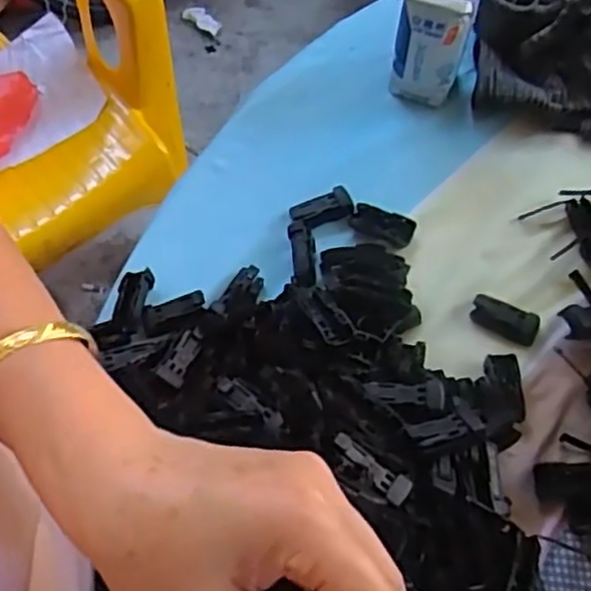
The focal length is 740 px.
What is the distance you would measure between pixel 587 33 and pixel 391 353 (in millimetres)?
312

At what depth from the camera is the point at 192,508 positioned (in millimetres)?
220

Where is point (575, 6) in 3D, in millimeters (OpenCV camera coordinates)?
(210, -217, 560)

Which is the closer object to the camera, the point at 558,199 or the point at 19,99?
the point at 558,199

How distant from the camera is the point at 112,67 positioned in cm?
112.1

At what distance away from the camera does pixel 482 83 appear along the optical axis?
593 mm

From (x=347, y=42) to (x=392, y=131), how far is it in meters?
0.092

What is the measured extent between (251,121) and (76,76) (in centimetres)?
66.8

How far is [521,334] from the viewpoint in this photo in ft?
1.707

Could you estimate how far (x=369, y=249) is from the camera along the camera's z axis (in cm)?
53.1

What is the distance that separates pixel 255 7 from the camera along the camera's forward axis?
1.818 metres

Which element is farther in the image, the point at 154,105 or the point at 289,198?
the point at 154,105

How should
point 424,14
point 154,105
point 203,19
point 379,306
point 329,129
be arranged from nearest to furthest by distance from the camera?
point 379,306
point 424,14
point 329,129
point 154,105
point 203,19

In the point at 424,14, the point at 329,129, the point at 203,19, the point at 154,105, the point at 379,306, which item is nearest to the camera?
the point at 379,306

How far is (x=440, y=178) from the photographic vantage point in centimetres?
57.9

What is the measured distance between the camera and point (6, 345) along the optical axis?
0.264 meters

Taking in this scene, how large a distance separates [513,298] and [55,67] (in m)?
0.898

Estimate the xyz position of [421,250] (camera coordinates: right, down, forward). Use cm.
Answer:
(9.2, -3.3, 54.5)

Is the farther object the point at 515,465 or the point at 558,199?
the point at 558,199

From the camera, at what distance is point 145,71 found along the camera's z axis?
1.068 meters

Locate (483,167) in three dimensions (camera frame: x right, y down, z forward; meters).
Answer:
(0.147, -0.100, 0.582)

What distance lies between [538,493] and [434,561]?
0.127 metres

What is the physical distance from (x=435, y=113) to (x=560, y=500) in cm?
31.3
